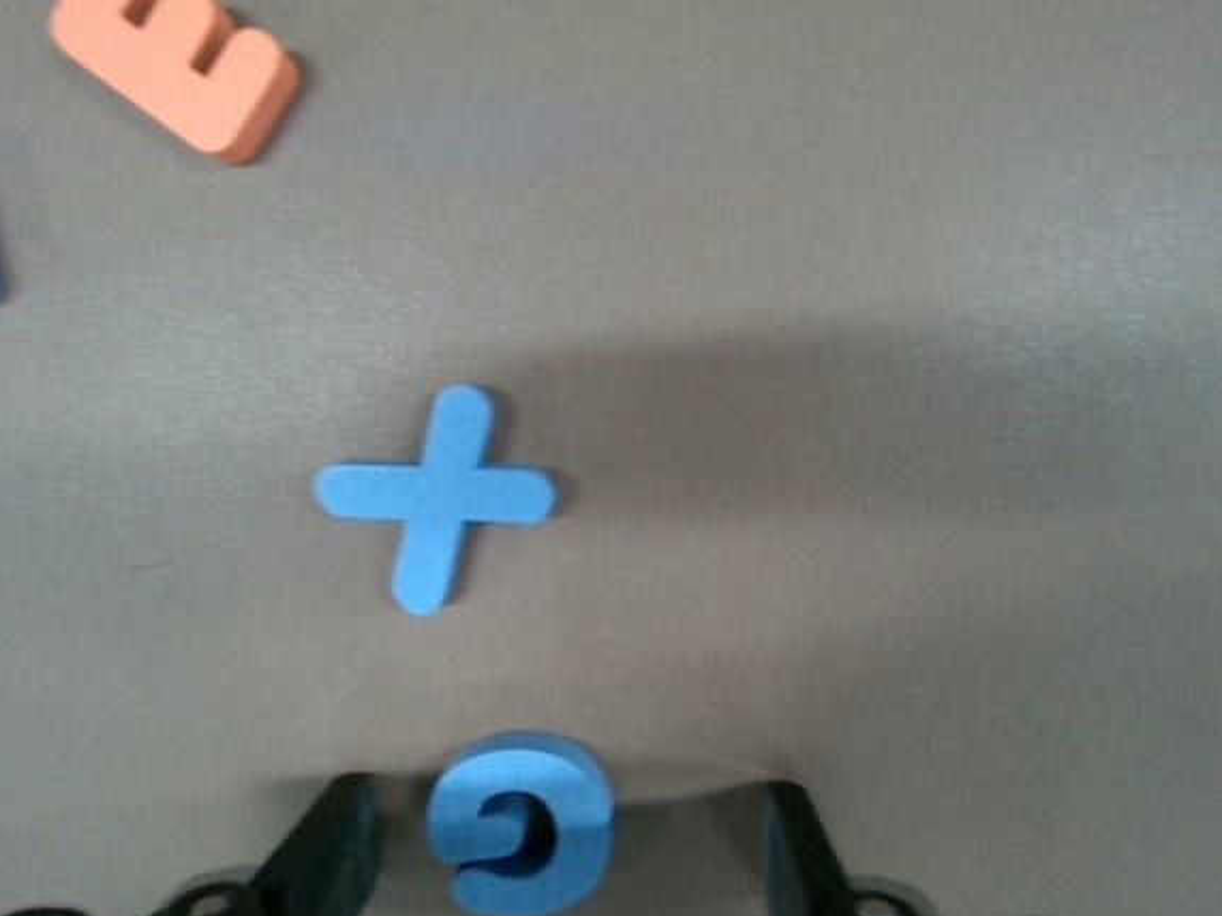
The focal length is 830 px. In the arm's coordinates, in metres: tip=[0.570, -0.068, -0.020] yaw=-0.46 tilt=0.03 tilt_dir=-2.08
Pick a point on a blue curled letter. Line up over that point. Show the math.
Blue curled letter: pixel (523, 822)
Going straight down, the gripper lands at: (568, 836)
Error right in the image ≈ -0.007 m
Error up in the image ≈ 0.012 m
Image right, in the arm's axes = (cos(yaw), sin(yaw)) = (cos(-0.46), sin(-0.46)) = (0.896, -0.444)
Image up, in the arm's axes = (-sin(yaw), cos(yaw)) = (0.444, 0.896)
Move = error right × image right + error up × image up = -0.007 × (0.896, -0.444) + 0.012 × (0.444, 0.896) = (-0.001, 0.014) m
Goal = tip + move = (0.570, -0.068) + (-0.001, 0.014) = (0.569, -0.054) m
Length of the move = √((-0.001)² + 0.014²) = 0.014 m
Lined up to begin with (within 0.02 m)? 0.014 < 0.02, so yes
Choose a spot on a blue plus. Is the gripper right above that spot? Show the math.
Blue plus: pixel (437, 493)
Going straight down, the gripper lands at: (568, 836)
Error right in the image ≈ -0.018 m
Error up in the image ≈ 0.070 m
Image right, in the arm's axes = (cos(yaw), sin(yaw)) = (cos(-0.46), sin(-0.46)) = (0.896, -0.444)
Image up, in the arm's axes = (-sin(yaw), cos(yaw)) = (0.444, 0.896)
Move = error right × image right + error up × image up = -0.018 × (0.896, -0.444) + 0.070 × (0.444, 0.896) = (0.015, 0.071) m
Goal = tip + move = (0.570, -0.068) + (0.015, 0.071) = (0.585, 0.003) m
Length of the move = √(0.015² + 0.071²) = 0.073 m
Lined up (within 0.02 m)? 0.073 ≥ 0.02, so no
